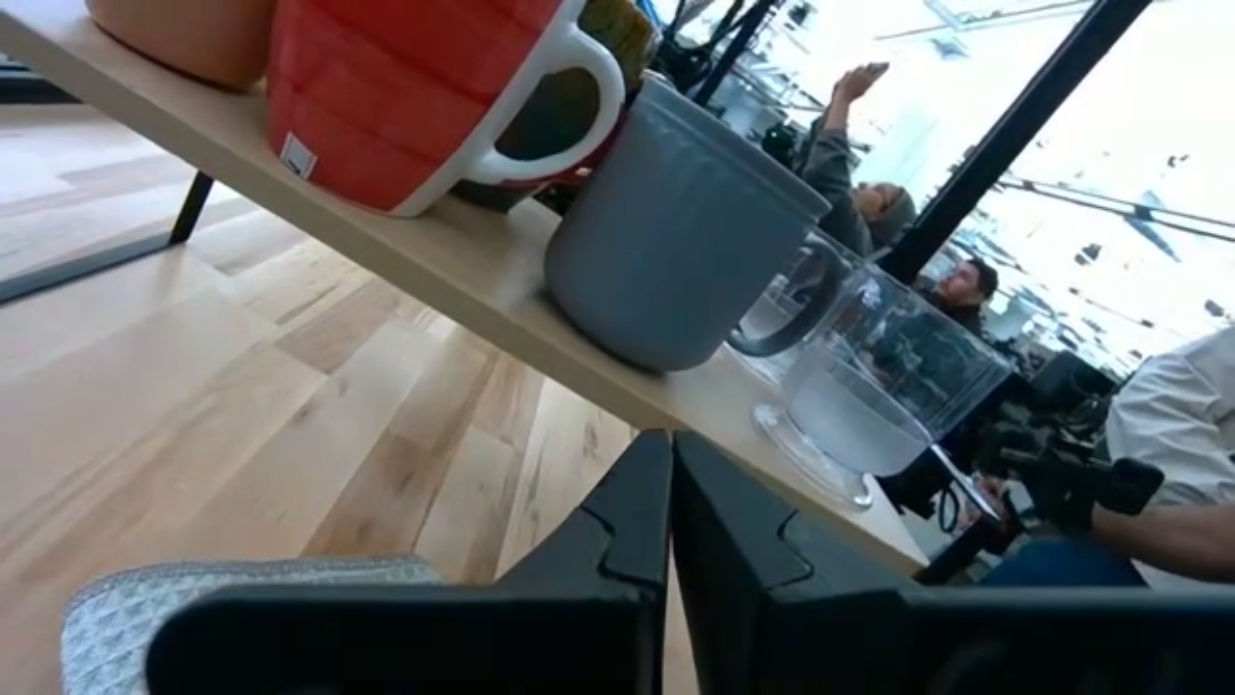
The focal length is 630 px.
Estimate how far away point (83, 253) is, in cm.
34.5
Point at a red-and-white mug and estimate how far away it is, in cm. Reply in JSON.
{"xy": [406, 76], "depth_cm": 19.8}
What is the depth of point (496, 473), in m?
0.402
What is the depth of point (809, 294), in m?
0.265
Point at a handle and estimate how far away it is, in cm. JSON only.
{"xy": [581, 55], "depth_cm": 22.3}
